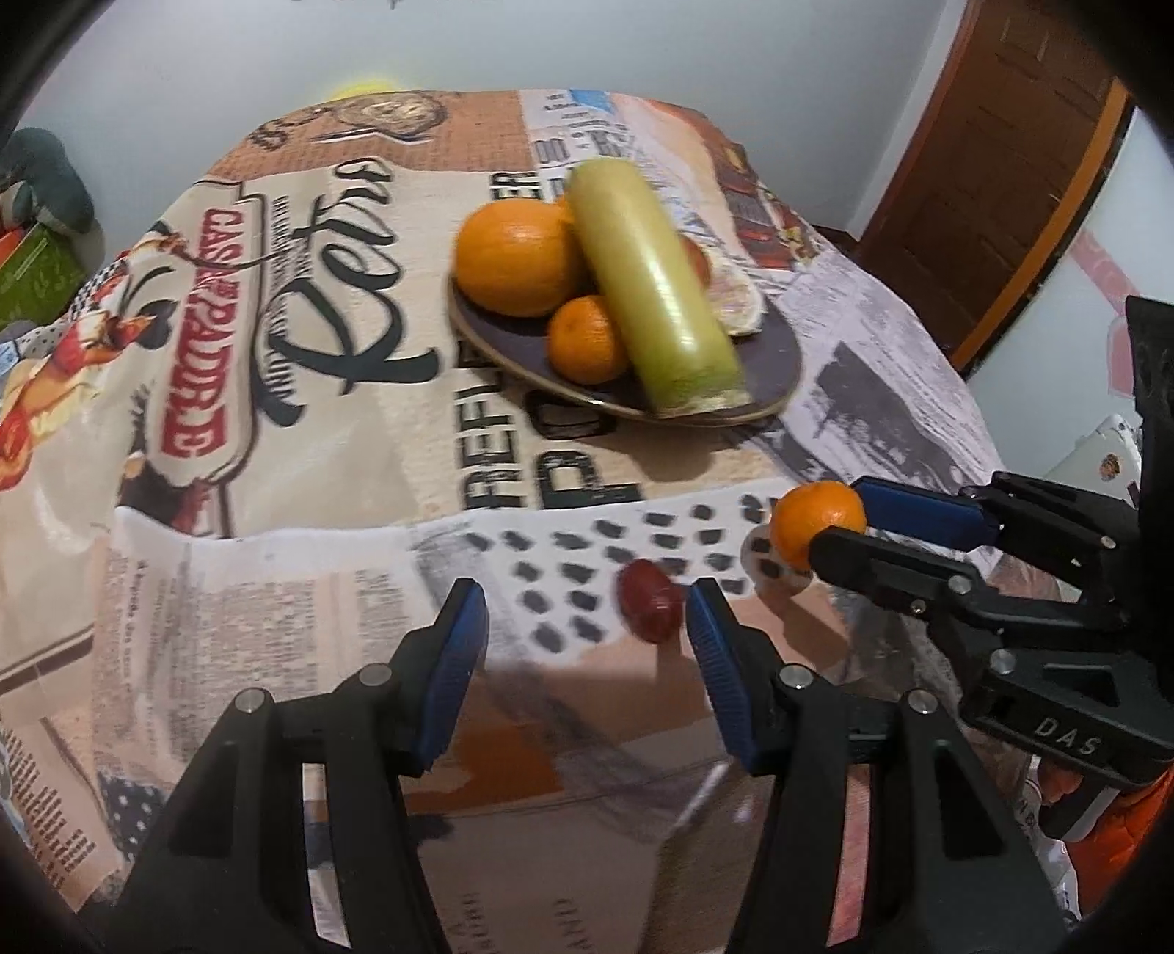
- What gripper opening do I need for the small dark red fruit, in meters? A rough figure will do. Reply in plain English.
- 0.02 m, roughly.
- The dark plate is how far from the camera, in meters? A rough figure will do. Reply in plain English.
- Roughly 0.19 m.
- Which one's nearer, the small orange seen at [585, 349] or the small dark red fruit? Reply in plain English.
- The small dark red fruit is nearer.
